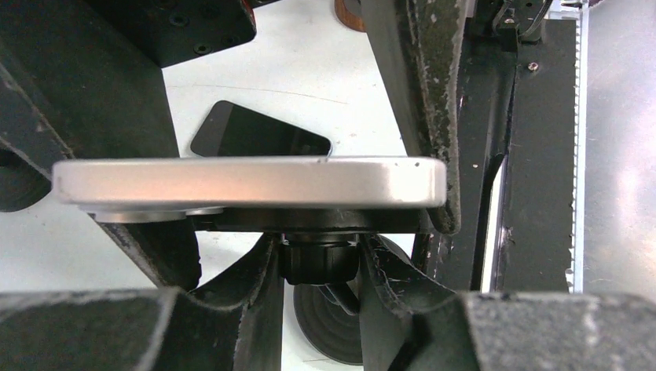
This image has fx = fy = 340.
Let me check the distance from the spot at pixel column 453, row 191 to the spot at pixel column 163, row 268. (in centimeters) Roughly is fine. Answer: 8 centimeters.
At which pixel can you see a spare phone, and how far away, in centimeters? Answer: column 260, row 135, 36 centimeters
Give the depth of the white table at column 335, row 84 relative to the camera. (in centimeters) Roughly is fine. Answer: 38 centimeters.
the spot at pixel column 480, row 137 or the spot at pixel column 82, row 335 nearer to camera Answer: The spot at pixel column 82, row 335.
